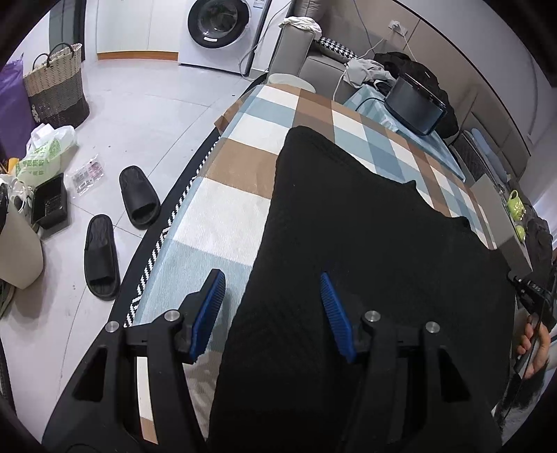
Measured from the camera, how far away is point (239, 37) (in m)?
1.271

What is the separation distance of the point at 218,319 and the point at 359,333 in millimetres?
109

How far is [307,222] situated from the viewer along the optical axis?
183 millimetres

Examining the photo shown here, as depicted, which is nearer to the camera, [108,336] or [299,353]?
[108,336]

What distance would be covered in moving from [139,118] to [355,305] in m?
1.399

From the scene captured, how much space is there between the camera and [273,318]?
0.129m

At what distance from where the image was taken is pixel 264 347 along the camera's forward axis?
0.117 m

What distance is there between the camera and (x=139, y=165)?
2.748 feet

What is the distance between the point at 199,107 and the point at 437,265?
1426mm

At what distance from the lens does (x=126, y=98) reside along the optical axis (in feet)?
3.625

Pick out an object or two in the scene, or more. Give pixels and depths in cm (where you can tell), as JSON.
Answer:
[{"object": "washing machine", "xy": [216, 27]}, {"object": "black knitted garment", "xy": [366, 227], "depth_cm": 20.6}, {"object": "black appliance", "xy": [414, 104], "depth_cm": 74.7}, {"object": "woven basket", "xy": [57, 83]}]

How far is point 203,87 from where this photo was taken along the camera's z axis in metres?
1.366

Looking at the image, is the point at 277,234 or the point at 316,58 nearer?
the point at 277,234

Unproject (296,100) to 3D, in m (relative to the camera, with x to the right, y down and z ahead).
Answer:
(0.050, -0.235, 0.375)

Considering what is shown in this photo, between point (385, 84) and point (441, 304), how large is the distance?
1.517 meters

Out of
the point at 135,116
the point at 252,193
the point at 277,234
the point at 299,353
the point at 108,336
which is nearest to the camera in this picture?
the point at 108,336

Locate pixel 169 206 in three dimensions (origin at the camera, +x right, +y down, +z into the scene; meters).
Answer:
(-0.396, -0.052, 0.771)

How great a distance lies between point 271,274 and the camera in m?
0.147
